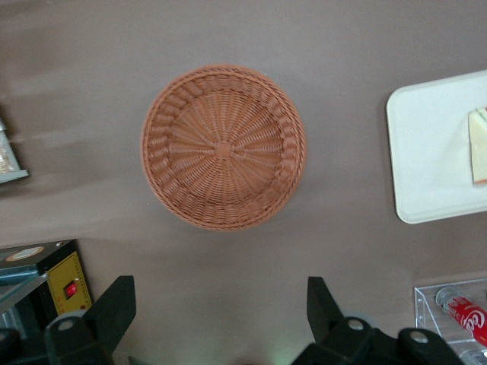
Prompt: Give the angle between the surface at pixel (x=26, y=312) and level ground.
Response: ~33°

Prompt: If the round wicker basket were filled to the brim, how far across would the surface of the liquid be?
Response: ~27.4 cm

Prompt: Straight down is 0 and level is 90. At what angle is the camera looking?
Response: ~11°

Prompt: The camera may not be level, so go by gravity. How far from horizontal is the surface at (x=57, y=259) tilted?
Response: ~89°

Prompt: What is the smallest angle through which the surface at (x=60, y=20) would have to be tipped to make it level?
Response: ~0°

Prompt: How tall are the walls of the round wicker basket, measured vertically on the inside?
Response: ~4.7 cm

